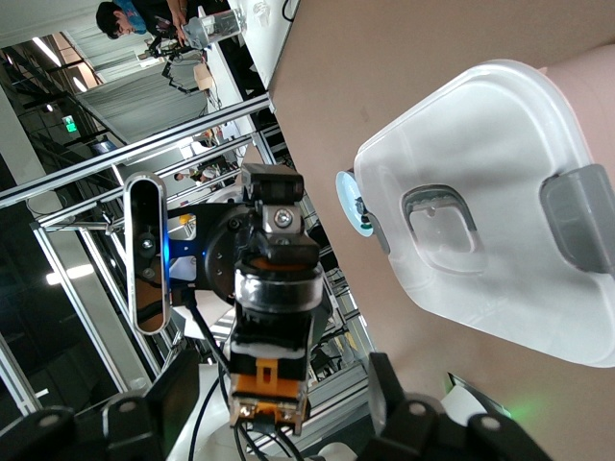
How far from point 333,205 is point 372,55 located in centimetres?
59.1

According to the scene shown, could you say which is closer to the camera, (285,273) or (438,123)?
(285,273)

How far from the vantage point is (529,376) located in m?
0.601

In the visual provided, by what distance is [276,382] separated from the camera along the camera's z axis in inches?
8.71

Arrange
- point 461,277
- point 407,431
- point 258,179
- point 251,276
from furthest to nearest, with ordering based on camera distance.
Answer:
1. point 461,277
2. point 258,179
3. point 251,276
4. point 407,431

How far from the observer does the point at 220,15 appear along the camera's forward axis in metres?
1.221

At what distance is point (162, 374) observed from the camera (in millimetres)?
132

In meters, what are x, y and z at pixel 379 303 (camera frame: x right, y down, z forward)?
(0.221, 0.231, 1.192)

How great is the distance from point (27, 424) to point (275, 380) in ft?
0.453

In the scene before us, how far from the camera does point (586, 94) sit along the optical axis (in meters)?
0.228

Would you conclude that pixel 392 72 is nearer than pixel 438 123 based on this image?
No

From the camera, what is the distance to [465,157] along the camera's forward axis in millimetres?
289

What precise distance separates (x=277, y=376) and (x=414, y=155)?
240 millimetres

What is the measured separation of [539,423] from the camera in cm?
63.8

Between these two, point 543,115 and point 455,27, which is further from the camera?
point 455,27

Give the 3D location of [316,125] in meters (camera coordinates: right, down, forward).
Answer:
(0.018, -0.291, 1.013)

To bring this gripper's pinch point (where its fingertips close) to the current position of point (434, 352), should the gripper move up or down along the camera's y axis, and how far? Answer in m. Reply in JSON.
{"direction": "down", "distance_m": 0.245}

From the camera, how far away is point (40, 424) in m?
0.101

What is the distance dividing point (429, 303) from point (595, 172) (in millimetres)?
293

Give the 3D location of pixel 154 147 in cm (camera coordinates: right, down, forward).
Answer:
(-60.5, -32.9, 143.9)

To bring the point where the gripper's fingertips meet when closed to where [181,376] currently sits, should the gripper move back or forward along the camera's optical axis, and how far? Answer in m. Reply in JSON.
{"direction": "back", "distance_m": 0.029}

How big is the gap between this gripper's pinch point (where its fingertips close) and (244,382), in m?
0.069

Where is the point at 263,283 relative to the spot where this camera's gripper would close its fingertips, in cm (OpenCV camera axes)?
(-1.5, -3.1, 4.6)

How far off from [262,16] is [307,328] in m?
1.040

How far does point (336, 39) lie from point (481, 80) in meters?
0.535

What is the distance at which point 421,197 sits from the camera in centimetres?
37.8

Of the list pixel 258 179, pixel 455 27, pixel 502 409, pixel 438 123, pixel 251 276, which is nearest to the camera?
pixel 251 276
